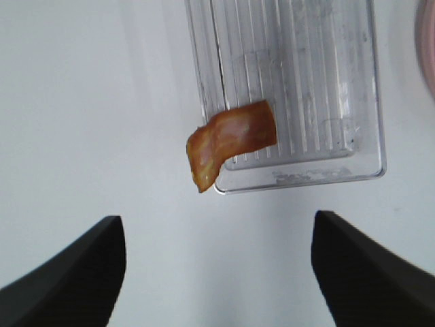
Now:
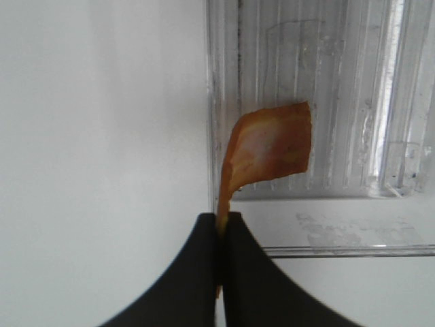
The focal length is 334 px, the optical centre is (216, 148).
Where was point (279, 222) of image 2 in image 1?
[265, 184]
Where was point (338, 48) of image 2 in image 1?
[282, 64]
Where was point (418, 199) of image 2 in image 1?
[359, 157]
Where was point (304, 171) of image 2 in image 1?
[274, 144]
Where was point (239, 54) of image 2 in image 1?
[221, 75]
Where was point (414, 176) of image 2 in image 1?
[352, 141]
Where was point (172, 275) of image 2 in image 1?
on the gripper
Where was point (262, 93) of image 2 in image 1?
[240, 98]
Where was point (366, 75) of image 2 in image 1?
[303, 78]
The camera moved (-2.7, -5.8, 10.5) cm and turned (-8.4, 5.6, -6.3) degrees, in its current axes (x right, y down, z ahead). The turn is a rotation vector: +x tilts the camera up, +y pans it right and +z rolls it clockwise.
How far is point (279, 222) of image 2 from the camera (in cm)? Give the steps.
Same point in image 1: (265, 184)
Lens distortion: small
Corrected for the turn = (265, 184) rotated by (8.4, -5.6, 6.3) degrees = (230, 138)
Parallax in y = 138 − 222 = -84 px
Pixels from centre = 138 − 148 = -10 px
Depth = (focal length × move down − pixels from centre × move ahead) ÷ parallax = (334 × (-5.8) − (-10) × 10.5) ÷ (-84) = (-1937.2 − (-105)) ÷ (-84) = -1832.2 ÷ (-84) = 21.8 cm
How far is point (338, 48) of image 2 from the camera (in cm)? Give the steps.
Same point in image 1: (282, 64)
Lens distortion: small
Corrected for the turn = (282, 64) rotated by (8.4, -5.6, 6.3) degrees = (263, 18)
Parallax in x = 263 − 338 = -75 px
Pixels from centre = 263 − 216 = 47 px
Depth = (focal length × move right − pixels from centre × move ahead) ÷ parallax = (334 × (-2.7) − 47 × 10.5) ÷ (-75) = (-901.8 − 493.5) ÷ (-75) = -1395.3 ÷ (-75) = 18.6 cm
